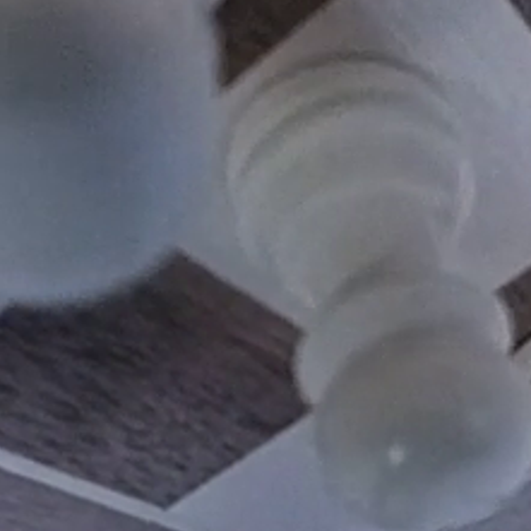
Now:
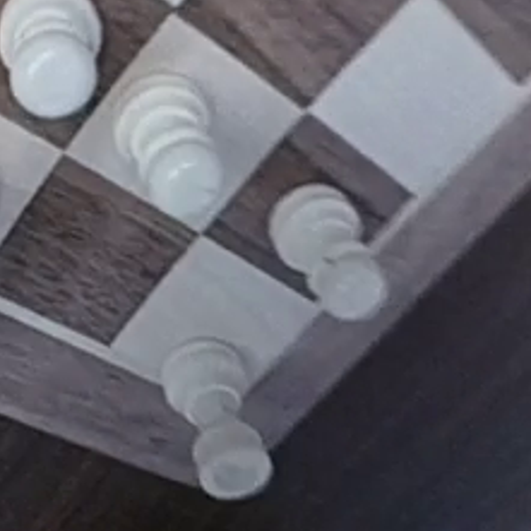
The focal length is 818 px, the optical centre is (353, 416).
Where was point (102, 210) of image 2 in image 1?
[179, 321]
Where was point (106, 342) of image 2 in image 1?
[161, 504]
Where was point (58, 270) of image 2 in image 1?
[79, 405]
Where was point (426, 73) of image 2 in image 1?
out of view
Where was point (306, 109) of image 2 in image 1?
out of view
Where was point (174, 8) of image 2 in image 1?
out of view
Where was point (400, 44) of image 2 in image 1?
out of view
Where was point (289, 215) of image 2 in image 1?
out of view
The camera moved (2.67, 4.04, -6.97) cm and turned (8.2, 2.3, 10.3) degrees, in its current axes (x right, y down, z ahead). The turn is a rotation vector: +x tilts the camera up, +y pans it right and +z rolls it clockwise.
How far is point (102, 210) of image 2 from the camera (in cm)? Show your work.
Match in image 1: (179, 321)
Lens distortion: too large to triangulate
Estimated depth ~ 13.5 cm
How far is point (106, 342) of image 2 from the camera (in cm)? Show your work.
Match in image 1: (161, 504)
Lens distortion: too large to triangulate
Estimated depth ~ 15.4 cm
